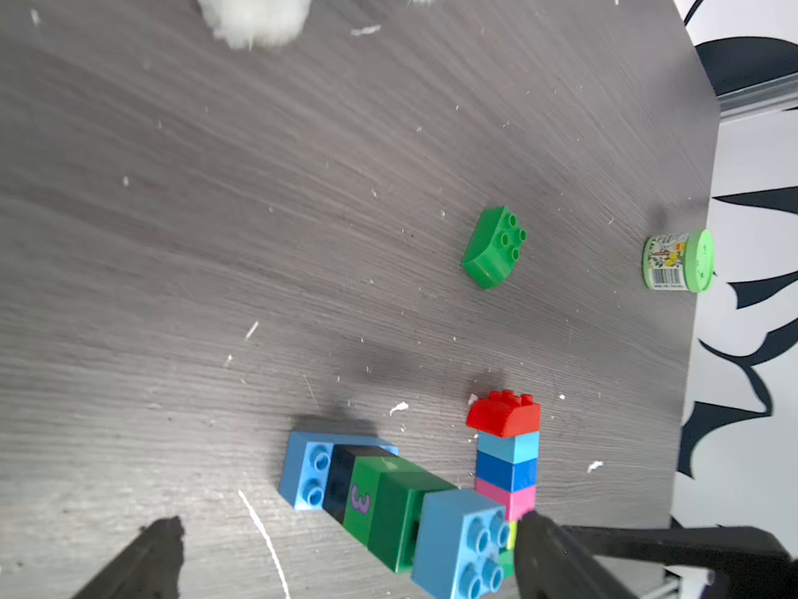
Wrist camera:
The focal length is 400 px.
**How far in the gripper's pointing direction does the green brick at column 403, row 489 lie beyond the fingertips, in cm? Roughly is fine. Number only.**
6

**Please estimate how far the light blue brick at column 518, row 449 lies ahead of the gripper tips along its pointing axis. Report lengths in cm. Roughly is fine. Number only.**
15

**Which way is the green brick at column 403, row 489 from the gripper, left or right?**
right

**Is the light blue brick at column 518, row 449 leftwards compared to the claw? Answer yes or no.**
no

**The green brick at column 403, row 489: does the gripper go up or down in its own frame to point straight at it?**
down

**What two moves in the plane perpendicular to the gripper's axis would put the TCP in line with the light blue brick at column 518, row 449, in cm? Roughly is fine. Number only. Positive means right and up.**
[12, -12]

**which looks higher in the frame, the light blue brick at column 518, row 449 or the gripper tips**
the light blue brick at column 518, row 449

